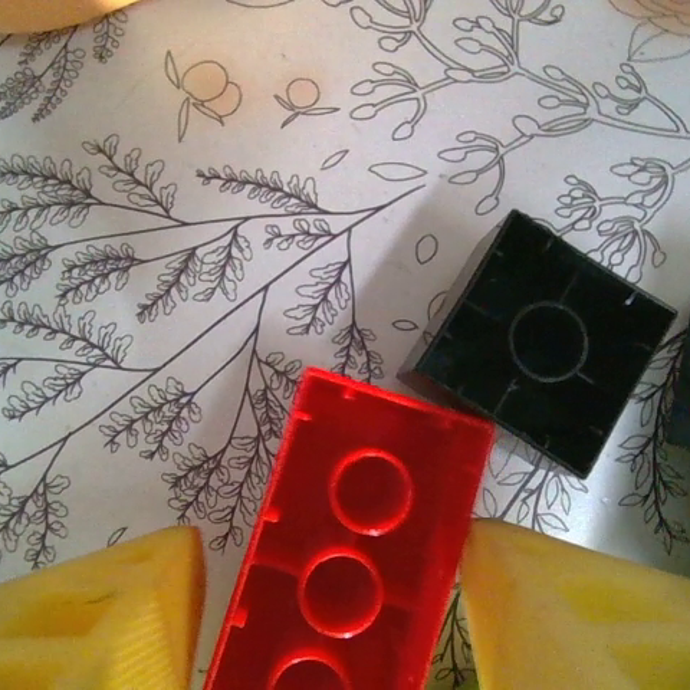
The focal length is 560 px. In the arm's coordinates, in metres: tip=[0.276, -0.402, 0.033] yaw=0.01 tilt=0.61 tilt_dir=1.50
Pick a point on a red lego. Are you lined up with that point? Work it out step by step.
Red lego: pixel (354, 562)
Going straight down, the gripper lands at: (333, 550)
Offset right in the image ≈ 0.003 m
Offset up in the image ≈ -0.001 m
Image right, in the arm's axes = (cos(yaw), sin(yaw)) = (cos(0.01), sin(0.01)) = (1.000, 0.010)
Image up, in the arm's axes = (-sin(yaw), cos(yaw)) = (-0.010, 1.000)
Move = offset right × image right + offset up × image up = 0.003 × (1.000, 0.010) + (-0.001) × (-0.010, 1.000) = (0.003, -0.001) m
Target = tip + move = (0.276, -0.402) + (0.003, -0.001) = (0.279, -0.403) m
Length of the move = √(0.003² + (-0.001)²) = 0.003 m
Lined up (within 0.02 m)? 0.003 < 0.02, so yes
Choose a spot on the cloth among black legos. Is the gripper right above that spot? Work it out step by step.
Cloth among black legos: pixel (289, 158)
Going straight down, the gripper lands at: (333, 550)
Offset right in the image ≈ -0.006 m
Offset up in the image ≈ 0.075 m
Image right, in the arm's axes = (cos(yaw), sin(yaw)) = (cos(0.01), sin(0.01)) = (1.000, 0.010)
Image up, in the arm's axes = (-sin(yaw), cos(yaw)) = (-0.010, 1.000)
Move = offset right × image right + offset up × image up = -0.006 × (1.000, 0.010) + 0.075 × (-0.010, 1.000) = (-0.007, 0.075) m
Target = tip + move = (0.276, -0.402) + (-0.007, 0.075) = (0.269, -0.327) m
Length of the move = √((-0.007)² + 0.075²) = 0.075 m
Lined up (within 0.02 m)? 0.075 ≥ 0.02, so no
